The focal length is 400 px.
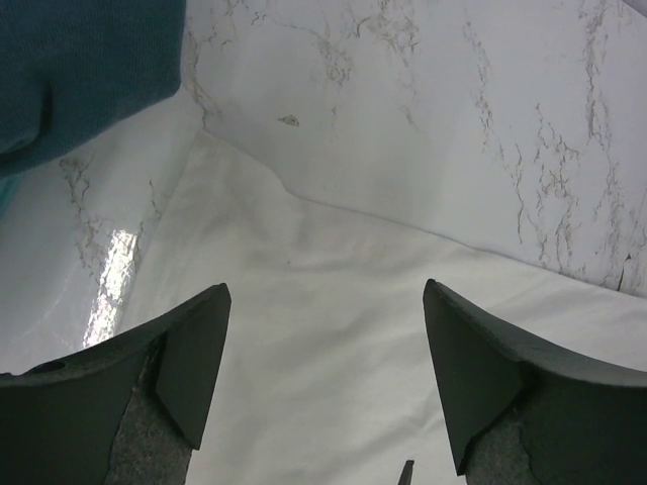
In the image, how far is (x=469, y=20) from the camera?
25.1 centimetres

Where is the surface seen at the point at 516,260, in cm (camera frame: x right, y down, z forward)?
(13.5, 1.2, 28.4)

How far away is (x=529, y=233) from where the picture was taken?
0.937 ft

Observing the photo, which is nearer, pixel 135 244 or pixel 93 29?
pixel 93 29

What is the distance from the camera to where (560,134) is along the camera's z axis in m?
0.285

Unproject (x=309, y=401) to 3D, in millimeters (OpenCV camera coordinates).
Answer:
(-12, 98, 246)

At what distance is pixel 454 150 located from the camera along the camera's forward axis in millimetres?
258

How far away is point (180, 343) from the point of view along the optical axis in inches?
3.91

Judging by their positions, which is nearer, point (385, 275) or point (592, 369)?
point (592, 369)

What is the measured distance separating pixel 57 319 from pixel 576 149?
352mm

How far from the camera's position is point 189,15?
0.201 metres

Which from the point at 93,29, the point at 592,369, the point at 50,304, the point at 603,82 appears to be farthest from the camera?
the point at 603,82

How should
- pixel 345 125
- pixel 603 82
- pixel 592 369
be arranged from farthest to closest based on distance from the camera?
pixel 603 82 > pixel 345 125 > pixel 592 369

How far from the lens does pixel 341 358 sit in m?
0.250

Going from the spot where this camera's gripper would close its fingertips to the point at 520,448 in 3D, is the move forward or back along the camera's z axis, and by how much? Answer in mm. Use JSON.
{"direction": "back", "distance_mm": 75}

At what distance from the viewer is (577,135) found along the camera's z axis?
0.290m

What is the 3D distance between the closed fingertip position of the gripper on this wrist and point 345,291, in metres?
0.097

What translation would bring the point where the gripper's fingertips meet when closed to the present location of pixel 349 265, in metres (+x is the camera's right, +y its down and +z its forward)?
(0.014, -0.006, 0.095)

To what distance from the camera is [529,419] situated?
0.230 ft

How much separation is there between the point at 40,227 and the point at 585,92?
35.8 centimetres

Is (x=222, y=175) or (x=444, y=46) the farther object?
(x=444, y=46)

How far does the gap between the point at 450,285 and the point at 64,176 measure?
0.768 feet

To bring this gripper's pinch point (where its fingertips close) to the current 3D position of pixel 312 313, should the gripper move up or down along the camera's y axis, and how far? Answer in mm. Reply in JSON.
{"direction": "down", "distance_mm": 24}

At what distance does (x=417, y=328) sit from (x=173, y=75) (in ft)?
0.692

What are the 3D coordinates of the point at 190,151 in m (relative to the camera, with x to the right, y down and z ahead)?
(-0.073, -0.049, 0.208)

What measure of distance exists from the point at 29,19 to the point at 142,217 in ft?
0.416

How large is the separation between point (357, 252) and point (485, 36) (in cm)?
16.5
